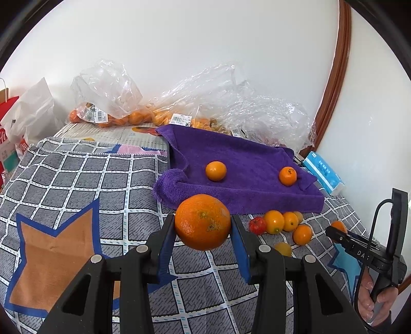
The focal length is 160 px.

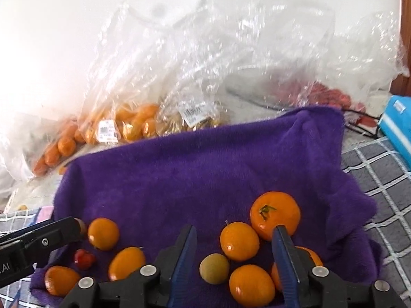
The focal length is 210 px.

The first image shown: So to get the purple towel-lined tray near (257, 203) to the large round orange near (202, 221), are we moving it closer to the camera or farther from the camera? closer
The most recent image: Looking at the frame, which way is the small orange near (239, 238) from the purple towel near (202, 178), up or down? down
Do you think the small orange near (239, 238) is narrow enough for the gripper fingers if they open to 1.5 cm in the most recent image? no
